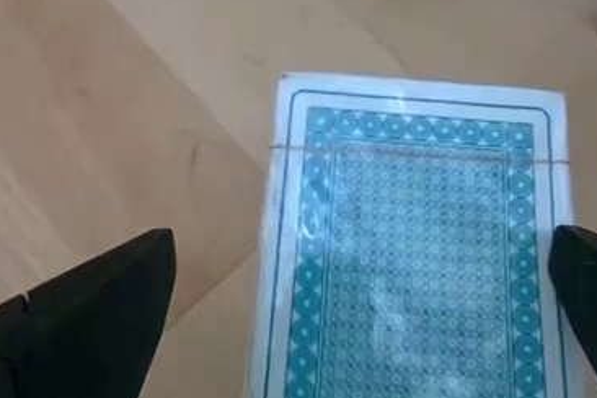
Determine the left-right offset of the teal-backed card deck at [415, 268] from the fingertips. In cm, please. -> right: 1.3
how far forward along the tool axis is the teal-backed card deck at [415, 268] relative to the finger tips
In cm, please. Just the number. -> 0.9
